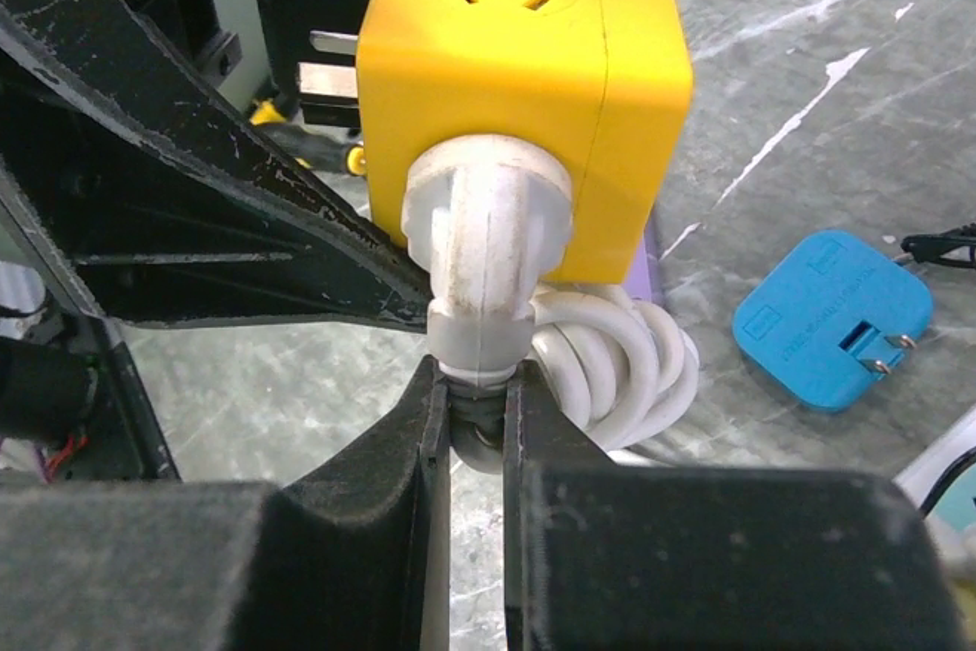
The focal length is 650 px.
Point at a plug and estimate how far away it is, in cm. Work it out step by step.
Location: (831, 321)
Endpoints: (780, 381), (885, 257)
Apparent size = √((885 - 780)² + (381 - 257)²) = 162 px
Actual size ≈ 6.5 cm
Depth = focal length × actual size / apparent size = 650 × 6.5 / 162 = 26.1 cm
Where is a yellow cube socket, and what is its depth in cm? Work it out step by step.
Location: (521, 43)
Endpoints: (361, 111), (686, 111)
Apparent size = 686 - 361 = 325 px
Actual size ≈ 5.7 cm
Depth = focal length × actual size / apparent size = 650 × 5.7 / 325 = 11.4 cm
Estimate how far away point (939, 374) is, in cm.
24.7
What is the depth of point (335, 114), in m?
0.163
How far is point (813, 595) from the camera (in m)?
0.030
